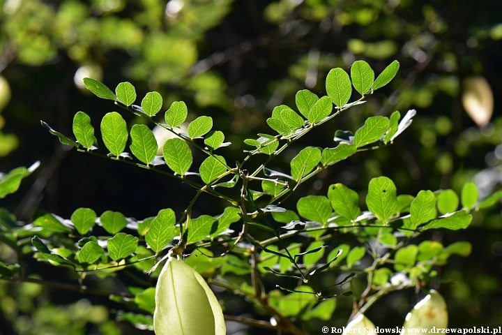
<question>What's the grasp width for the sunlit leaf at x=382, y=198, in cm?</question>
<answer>Around 1.3 centimeters</answer>
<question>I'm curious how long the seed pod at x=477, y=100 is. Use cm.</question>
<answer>Around 4.3 centimeters</answer>
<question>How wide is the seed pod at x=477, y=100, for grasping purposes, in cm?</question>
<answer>Around 2.7 centimeters</answer>
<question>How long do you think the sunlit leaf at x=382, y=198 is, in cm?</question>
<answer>Around 2.1 centimeters</answer>
